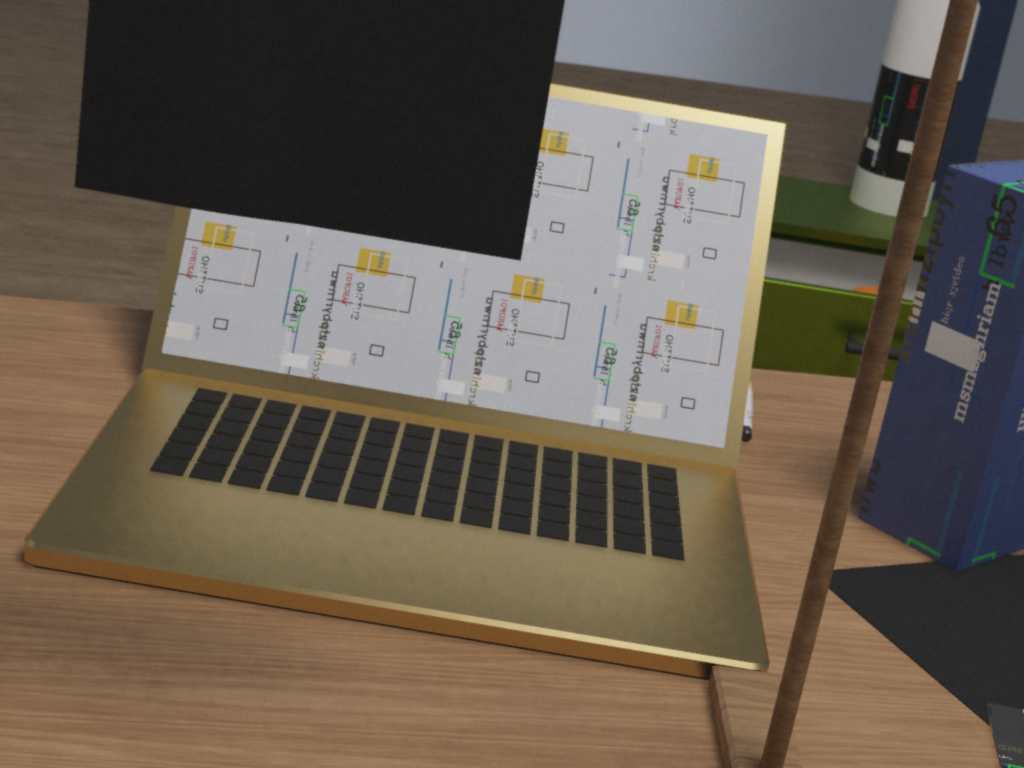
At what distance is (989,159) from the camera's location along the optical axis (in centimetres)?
498.5

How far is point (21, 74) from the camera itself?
4095 millimetres

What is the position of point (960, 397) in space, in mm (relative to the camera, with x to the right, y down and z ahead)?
(231, 7, 922)

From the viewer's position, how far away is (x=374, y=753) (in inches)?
27.37

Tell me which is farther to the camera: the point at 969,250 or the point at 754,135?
the point at 754,135

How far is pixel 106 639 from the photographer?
2.431ft

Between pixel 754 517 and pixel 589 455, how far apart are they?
0.311 feet

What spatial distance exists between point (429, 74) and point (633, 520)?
0.36 meters

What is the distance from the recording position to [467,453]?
37.40 inches

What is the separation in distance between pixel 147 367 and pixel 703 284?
1.029 ft

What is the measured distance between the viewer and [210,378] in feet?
3.24

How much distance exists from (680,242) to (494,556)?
10.18 inches

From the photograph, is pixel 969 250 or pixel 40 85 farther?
pixel 40 85

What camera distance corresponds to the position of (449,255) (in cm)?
100.8

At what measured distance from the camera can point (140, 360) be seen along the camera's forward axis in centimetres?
102.8

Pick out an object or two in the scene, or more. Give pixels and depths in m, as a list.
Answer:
- laptop (463,410): 0.991 m

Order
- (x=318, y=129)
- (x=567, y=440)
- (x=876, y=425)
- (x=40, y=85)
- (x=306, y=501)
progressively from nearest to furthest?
1. (x=318, y=129)
2. (x=306, y=501)
3. (x=567, y=440)
4. (x=876, y=425)
5. (x=40, y=85)

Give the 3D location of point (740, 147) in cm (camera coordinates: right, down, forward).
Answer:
(13.1, -13.6, 102.9)
